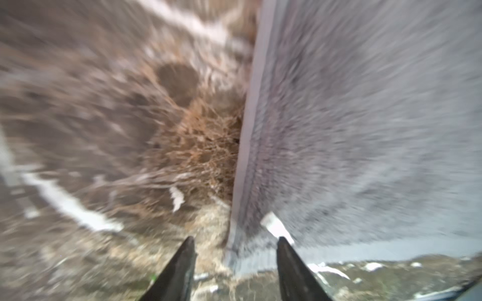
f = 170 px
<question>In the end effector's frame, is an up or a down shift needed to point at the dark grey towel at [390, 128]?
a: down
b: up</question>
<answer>b: up</answer>
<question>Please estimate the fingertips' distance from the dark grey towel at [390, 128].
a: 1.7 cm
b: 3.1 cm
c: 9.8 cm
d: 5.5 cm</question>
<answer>c: 9.8 cm</answer>
